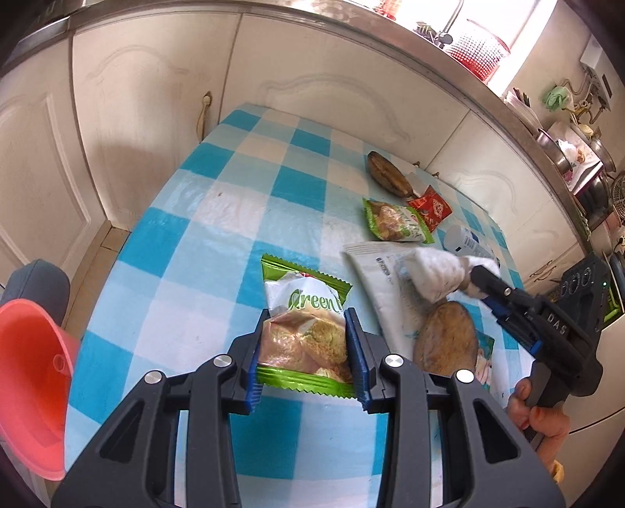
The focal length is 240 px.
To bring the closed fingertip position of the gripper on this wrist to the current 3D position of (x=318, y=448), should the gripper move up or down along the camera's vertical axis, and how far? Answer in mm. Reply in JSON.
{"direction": "down", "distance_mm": 87}

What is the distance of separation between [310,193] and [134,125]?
1.423 ft

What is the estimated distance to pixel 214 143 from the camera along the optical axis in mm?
243

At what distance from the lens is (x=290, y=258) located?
191 mm

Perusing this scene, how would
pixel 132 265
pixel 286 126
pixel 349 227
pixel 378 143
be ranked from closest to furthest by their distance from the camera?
pixel 132 265
pixel 349 227
pixel 286 126
pixel 378 143

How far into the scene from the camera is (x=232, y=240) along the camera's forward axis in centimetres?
18.1

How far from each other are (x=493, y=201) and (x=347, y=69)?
447 mm

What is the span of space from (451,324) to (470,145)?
1.234 ft

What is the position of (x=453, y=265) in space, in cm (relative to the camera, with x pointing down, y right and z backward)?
(0.8, 11.4, -16.5)

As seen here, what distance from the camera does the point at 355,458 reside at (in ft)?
0.378

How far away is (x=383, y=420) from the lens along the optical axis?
0.449ft

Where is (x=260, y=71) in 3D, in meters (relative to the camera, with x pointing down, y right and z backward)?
(-0.287, -0.076, -0.287)

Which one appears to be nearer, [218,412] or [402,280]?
[218,412]

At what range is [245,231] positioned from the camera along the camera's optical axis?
190 mm

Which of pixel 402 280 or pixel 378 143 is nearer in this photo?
pixel 402 280

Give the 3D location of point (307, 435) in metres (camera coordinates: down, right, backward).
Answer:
(0.112, -0.001, -0.119)

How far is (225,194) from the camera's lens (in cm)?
20.5

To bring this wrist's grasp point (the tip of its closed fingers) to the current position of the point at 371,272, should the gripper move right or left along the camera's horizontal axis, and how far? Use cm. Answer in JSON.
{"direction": "right", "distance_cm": 5.2}

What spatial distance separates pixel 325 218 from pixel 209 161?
13.6 cm

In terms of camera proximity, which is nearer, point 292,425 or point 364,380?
point 364,380

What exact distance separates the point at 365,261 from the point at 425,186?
23.7 cm

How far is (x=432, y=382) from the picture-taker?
6.8 cm

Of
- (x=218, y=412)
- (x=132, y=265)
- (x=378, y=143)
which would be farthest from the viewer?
(x=378, y=143)

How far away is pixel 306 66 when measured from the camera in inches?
10.99

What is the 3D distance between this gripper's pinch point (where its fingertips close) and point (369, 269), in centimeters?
8.6

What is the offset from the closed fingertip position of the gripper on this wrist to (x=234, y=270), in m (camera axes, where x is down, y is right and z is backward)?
(-0.024, -0.054, -0.037)

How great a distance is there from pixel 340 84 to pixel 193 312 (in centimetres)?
36.4
